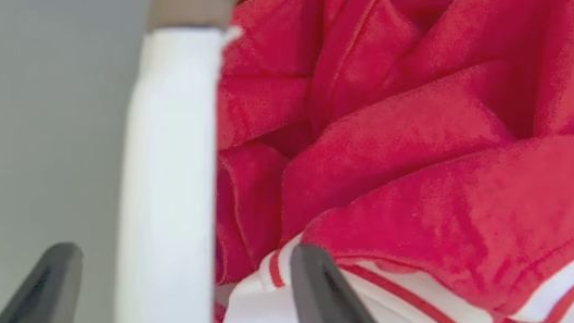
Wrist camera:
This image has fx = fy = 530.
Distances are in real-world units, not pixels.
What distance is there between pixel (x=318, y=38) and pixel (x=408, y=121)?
Looks like 40mm.

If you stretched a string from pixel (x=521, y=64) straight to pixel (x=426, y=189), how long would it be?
About 43mm.

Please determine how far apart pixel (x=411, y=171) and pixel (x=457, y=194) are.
roughly 14mm

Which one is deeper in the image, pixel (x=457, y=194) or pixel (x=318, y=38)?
Probably pixel (x=318, y=38).

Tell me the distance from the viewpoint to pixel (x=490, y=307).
Looks like 146mm.

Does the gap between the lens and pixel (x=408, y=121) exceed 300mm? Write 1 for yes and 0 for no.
0

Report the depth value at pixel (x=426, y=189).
That's 142mm.

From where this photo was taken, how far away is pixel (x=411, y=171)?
It's 149mm away.

